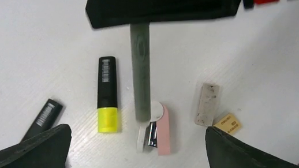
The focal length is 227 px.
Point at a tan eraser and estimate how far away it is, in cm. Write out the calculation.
Position in the image: (228, 124)
Edge pixels: (221, 117), (234, 133)
Apparent size = sqrt((234 - 221)**2 + (133 - 117)**2) = 21 px
Actual size ~ 2.4 cm
Distance = focal length * actual size / apparent size = 227 * 2.4 / 21 = 25.9 cm
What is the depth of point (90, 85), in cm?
31.7
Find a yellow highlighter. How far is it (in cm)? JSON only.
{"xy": [108, 97], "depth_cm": 29.6}
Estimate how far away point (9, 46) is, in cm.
34.6
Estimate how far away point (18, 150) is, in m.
0.10
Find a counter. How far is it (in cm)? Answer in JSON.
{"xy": [15, 26], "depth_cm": 35.0}
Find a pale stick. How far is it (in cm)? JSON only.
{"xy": [142, 73], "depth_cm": 13.4}
